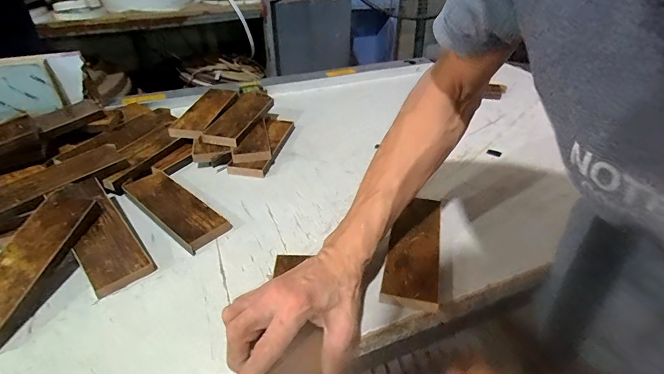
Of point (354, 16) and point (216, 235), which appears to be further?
point (354, 16)

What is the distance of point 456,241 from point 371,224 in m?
0.169

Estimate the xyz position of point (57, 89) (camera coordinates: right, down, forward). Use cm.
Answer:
(-50.0, -17.8, 68.4)

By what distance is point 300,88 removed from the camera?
873 millimetres

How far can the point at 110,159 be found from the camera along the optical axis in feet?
1.747

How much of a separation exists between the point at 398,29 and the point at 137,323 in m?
2.762

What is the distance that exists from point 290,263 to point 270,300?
99 mm

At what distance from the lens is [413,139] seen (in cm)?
38.4

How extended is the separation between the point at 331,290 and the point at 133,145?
1.445 feet

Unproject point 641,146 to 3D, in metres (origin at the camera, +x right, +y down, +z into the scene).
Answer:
(0.145, -0.019, 0.176)

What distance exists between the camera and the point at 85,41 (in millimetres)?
1801

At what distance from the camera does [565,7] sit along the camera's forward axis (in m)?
0.196

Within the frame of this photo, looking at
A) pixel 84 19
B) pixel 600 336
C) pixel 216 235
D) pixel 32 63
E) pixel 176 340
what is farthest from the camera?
pixel 84 19

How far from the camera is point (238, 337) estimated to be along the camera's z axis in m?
0.306

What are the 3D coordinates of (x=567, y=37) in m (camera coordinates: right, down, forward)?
(0.125, -0.079, 0.199)

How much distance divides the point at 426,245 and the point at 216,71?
1.889m

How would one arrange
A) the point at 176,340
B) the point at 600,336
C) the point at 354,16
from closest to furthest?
the point at 600,336 → the point at 176,340 → the point at 354,16

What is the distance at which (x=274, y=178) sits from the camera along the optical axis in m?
0.581

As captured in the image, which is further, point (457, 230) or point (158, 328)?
point (457, 230)

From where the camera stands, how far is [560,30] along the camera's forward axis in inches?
7.95

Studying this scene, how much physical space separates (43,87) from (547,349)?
835 mm

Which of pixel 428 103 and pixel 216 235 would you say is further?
pixel 216 235

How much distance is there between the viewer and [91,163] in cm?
52.7
